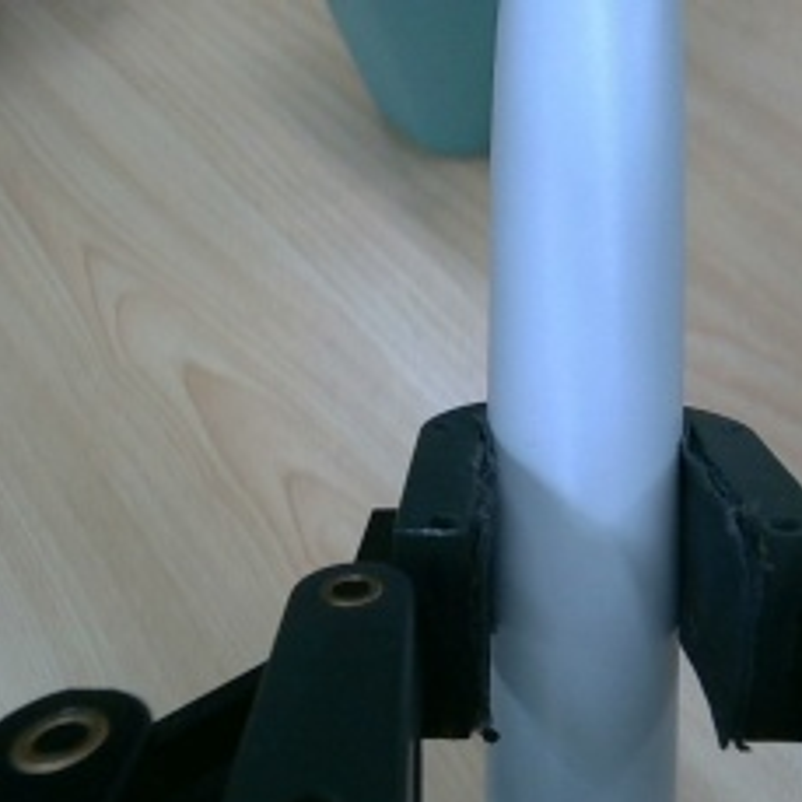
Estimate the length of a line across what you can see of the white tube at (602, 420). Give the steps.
Physical size ≈ 2.3 cm
Endpoints: (492, 420), (681, 420)
Size in the image = 681 - 492 = 189 px
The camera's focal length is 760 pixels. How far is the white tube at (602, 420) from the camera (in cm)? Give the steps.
Depth = focal length * physical size / size in the image = 760 * 2.3 / 189 = 9.2 cm
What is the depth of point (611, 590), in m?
0.089
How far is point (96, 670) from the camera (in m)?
0.211
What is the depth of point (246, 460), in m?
0.234
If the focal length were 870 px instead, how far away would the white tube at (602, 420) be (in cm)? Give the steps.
Depth = focal length * physical size / size in the image = 870 * 2.3 / 189 = 10.6 cm
